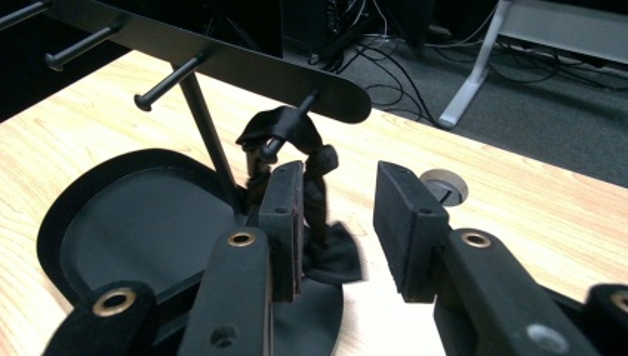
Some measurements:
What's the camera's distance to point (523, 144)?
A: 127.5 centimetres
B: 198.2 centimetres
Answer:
A
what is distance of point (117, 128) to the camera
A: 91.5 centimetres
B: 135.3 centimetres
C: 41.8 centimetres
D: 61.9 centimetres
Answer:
C
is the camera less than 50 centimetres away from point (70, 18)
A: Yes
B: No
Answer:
A
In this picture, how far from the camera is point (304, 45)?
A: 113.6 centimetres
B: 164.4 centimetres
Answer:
B
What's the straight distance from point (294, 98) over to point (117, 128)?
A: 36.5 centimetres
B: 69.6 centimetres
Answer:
A
